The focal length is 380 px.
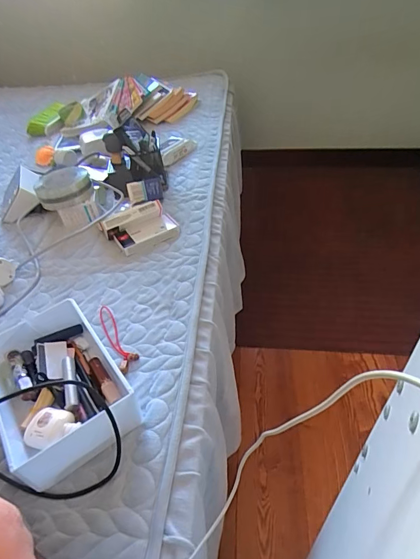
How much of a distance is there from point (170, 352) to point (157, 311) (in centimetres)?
9.6

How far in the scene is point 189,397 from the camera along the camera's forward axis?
20.25 inches

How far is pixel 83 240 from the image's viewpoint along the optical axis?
795 mm

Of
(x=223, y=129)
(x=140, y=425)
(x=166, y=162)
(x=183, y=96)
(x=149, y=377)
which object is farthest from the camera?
(x=183, y=96)

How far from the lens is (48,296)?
2.314ft

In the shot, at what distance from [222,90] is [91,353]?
1.156m

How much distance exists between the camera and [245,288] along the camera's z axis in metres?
1.279

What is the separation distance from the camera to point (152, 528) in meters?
0.401

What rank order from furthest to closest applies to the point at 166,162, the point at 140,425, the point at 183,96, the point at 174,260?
1. the point at 183,96
2. the point at 166,162
3. the point at 174,260
4. the point at 140,425

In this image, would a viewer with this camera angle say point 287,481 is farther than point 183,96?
No

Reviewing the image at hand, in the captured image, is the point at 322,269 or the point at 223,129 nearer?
the point at 223,129

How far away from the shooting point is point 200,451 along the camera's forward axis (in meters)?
0.466

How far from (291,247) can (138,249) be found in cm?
76.3

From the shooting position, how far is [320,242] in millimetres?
1402

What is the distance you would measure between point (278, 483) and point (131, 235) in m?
0.632

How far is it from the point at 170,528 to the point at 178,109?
1221mm

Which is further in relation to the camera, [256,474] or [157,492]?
[256,474]

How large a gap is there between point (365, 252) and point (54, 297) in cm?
106.0

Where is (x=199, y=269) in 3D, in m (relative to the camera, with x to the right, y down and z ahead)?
(-0.020, -0.018, 0.694)

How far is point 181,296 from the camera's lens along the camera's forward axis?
0.647 meters

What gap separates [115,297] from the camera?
0.681 meters

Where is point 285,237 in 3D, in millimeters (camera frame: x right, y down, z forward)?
(277, -156, 1403)

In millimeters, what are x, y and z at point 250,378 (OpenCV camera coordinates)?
(111, 273, 1060)
